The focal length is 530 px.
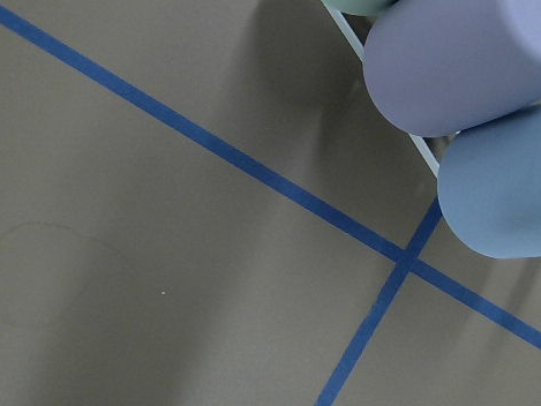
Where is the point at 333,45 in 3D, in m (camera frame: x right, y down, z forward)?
(0.042, -0.104, 0.348)

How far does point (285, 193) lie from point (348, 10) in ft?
0.390

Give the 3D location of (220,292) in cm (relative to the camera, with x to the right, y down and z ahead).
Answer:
(-3.2, 5.8, 34.5)

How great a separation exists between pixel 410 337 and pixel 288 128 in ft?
0.516

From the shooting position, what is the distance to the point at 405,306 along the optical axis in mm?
343

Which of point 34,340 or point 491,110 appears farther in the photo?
point 34,340

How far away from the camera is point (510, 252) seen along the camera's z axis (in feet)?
0.820

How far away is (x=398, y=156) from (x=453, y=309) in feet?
0.350

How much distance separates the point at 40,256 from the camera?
0.347 m

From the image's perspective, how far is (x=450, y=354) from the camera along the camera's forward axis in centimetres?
34.2

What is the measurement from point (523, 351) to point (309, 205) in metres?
0.169

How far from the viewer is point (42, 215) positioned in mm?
347

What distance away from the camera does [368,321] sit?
343 mm

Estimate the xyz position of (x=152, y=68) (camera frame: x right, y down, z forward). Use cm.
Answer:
(-7.6, -8.7, 34.9)

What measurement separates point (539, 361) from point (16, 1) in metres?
0.414

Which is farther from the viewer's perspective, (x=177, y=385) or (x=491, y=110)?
(x=177, y=385)

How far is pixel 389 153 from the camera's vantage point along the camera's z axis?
34.6cm

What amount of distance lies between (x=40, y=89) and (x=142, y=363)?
188 mm

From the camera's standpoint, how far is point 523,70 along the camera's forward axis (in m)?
0.204

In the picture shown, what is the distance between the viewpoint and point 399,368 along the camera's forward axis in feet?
1.122

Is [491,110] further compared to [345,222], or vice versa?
[345,222]
